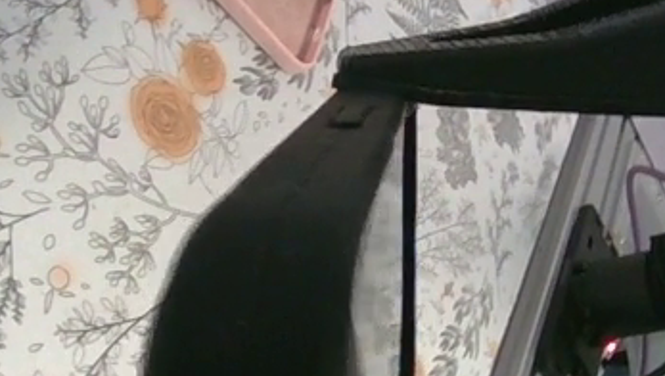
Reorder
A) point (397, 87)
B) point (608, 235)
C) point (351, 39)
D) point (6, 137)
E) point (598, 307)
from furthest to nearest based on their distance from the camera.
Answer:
point (608, 235) → point (598, 307) → point (351, 39) → point (6, 137) → point (397, 87)

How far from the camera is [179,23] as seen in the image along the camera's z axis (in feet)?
1.29

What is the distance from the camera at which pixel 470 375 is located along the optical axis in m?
0.52

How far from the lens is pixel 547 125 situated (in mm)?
720

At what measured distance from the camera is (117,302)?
32.3 cm

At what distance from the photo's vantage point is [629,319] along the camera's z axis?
61.4cm

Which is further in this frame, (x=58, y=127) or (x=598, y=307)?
(x=598, y=307)

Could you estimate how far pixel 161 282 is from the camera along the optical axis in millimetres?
343

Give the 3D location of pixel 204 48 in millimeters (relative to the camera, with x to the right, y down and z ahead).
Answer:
(-62, -67, 404)

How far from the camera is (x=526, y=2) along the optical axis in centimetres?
75.6

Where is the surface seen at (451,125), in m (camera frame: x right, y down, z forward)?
(0.083, -0.043, 0.584)

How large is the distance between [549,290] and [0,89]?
1.436 ft

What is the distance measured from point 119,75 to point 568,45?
27.2 centimetres

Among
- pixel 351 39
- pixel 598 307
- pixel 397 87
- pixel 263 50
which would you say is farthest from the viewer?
pixel 598 307

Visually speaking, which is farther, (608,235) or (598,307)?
(608,235)

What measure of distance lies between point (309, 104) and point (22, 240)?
20.0cm

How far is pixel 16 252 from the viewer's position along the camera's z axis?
0.29 metres

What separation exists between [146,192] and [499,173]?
34.1 cm

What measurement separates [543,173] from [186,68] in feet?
1.27

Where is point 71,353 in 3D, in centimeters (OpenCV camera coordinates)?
(-9.6, 6.1, 30.2)

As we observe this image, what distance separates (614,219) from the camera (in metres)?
0.78
